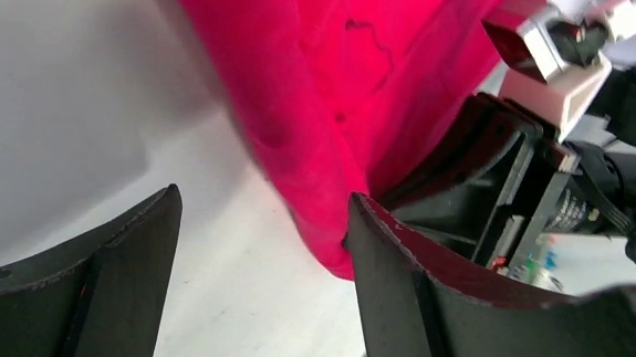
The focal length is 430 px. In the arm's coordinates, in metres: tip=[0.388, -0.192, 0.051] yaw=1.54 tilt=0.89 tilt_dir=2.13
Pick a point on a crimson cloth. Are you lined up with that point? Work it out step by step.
Crimson cloth: pixel (334, 10)
Going straight down, the gripper lands at: (194, 161)
Offset right in the image ~ 0.069 m
Offset up in the image ~ 0.054 m
Image right, in the arm's axes = (cos(yaw), sin(yaw)) = (cos(1.54), sin(1.54)) = (0.031, 1.000)
Image up, in the arm's axes = (-sin(yaw), cos(yaw)) = (-1.000, 0.031)
Move = offset right * image right + offset up * image up = 0.069 * (0.031, 1.000) + 0.054 * (-1.000, 0.031) = (-0.052, 0.071) m
Goal = tip + move = (0.388, -0.192) + (-0.052, 0.071) = (0.336, -0.121) m
Distance to move = sqrt((-0.052)**2 + 0.071**2) = 0.088 m
Lined up (within 0.02 m)? 0.088 >= 0.02, so no
